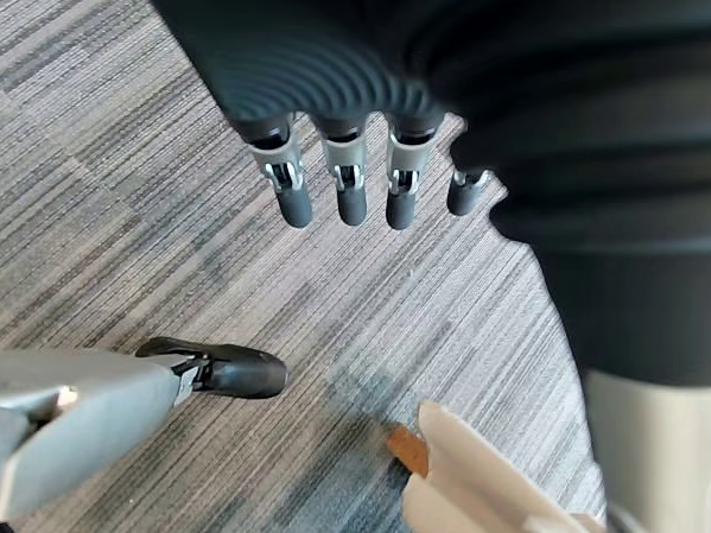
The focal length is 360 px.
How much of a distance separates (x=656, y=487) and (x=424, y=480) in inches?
15.55

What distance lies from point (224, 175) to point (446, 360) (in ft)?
1.50

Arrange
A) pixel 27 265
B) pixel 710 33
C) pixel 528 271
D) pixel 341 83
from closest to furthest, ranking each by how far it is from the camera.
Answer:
pixel 710 33 < pixel 341 83 < pixel 27 265 < pixel 528 271

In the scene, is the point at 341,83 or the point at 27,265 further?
the point at 27,265

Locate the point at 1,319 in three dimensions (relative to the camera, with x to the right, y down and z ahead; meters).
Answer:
(-0.452, 0.068, 0.459)

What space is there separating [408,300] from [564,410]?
38.6 centimetres

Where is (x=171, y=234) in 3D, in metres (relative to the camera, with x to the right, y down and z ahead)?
(-0.260, -0.045, 0.510)

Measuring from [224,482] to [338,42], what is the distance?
57.7 centimetres

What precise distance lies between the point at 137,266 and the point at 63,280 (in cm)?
9.0

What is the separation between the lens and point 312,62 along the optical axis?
7.3cm

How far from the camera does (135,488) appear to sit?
18.48 inches

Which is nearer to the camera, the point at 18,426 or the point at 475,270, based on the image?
the point at 18,426

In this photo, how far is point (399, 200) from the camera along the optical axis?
0.17 meters

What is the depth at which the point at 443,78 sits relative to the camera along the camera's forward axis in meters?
0.06

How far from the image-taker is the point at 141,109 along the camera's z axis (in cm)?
52.1

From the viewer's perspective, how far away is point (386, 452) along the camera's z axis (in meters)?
0.56

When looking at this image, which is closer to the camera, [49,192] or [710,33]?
[710,33]

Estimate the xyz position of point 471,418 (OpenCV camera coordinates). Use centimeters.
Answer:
(19.8, 25.7, 60.4)

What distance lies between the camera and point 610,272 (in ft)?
0.17

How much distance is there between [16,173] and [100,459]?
1.491 ft

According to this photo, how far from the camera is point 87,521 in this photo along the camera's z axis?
453 millimetres

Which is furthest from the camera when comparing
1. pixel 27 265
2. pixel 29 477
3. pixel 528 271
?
pixel 528 271

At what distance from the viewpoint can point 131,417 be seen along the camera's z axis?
26.1cm
